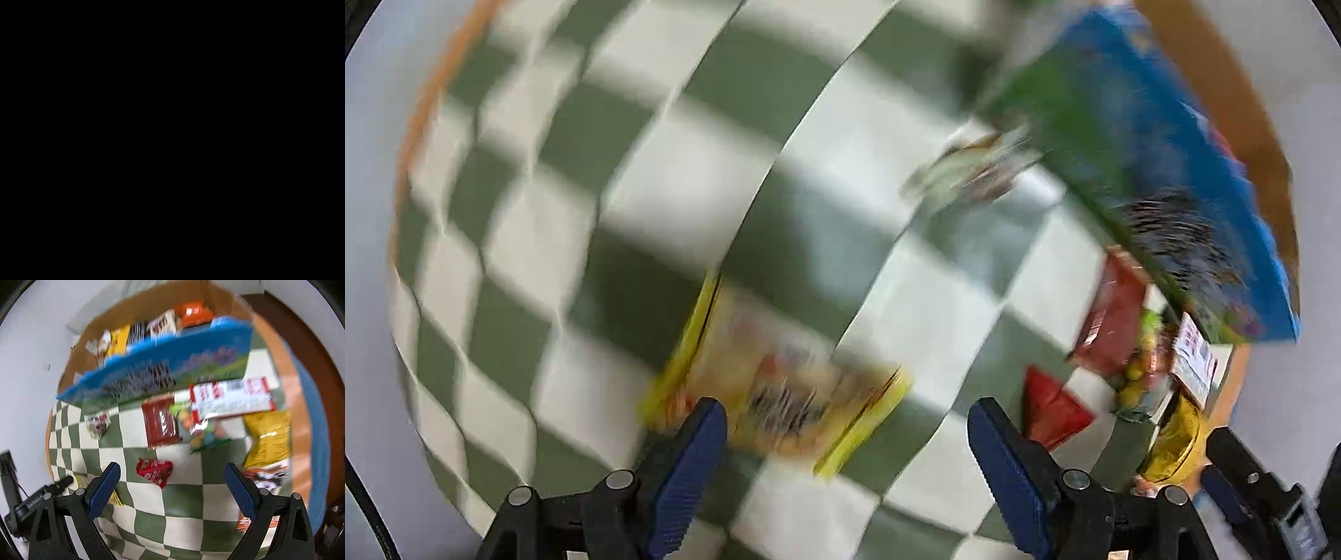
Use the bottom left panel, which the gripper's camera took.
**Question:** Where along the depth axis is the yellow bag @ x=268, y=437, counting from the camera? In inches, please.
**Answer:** 6.5 in

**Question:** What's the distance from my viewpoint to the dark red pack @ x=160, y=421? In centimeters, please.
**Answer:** 24.0 cm

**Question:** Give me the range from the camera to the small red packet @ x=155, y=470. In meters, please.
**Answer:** 0.225 m

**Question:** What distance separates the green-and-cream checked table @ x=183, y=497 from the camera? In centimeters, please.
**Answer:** 22.0 cm

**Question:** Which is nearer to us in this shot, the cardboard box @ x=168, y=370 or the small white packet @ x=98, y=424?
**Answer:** the cardboard box

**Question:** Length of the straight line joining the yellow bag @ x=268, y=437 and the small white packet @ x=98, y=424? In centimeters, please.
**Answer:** 34.3 cm

